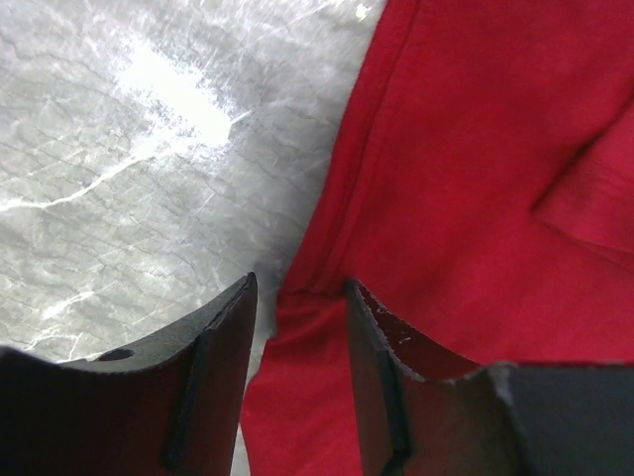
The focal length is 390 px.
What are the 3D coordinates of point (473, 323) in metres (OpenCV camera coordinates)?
(0.067, 0.035, 0.164)

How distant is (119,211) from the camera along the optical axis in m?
0.142

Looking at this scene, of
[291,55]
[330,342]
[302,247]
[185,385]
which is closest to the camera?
[185,385]

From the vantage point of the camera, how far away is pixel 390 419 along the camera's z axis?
0.203ft

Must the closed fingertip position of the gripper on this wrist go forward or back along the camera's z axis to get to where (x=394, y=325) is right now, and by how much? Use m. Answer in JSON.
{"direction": "back", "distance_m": 0.053}

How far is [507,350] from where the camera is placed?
0.173 m

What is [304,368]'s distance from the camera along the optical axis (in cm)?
17.2

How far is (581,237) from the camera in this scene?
0.468ft

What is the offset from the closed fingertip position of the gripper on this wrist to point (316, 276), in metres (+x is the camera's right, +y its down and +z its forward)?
(0.006, -0.004, 0.002)

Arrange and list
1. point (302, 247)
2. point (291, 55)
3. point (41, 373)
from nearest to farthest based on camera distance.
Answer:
point (41, 373) < point (291, 55) < point (302, 247)

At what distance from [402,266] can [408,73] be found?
0.228 feet

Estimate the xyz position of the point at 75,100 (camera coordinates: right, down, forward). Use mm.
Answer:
(-78, -45, 125)

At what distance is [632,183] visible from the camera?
0.133 metres

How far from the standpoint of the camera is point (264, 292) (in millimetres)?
159

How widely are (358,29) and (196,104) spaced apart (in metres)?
0.056

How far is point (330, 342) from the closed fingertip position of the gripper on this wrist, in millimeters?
34

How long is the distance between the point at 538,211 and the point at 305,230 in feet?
0.286

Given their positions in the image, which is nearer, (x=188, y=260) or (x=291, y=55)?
(x=291, y=55)

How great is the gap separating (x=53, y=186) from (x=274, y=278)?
0.087 metres

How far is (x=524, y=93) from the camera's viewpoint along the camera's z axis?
125mm

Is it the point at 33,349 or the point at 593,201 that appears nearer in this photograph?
the point at 593,201

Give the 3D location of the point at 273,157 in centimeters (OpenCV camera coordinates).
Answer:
(-1.4, -2.9, 13.4)

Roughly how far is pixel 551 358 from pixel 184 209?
173mm

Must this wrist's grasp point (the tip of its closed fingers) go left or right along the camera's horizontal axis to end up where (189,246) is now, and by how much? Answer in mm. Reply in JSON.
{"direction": "left", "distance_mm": 43}

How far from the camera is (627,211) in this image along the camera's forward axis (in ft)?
0.450

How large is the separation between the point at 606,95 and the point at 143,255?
17.2 centimetres

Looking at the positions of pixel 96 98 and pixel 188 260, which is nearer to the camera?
pixel 96 98
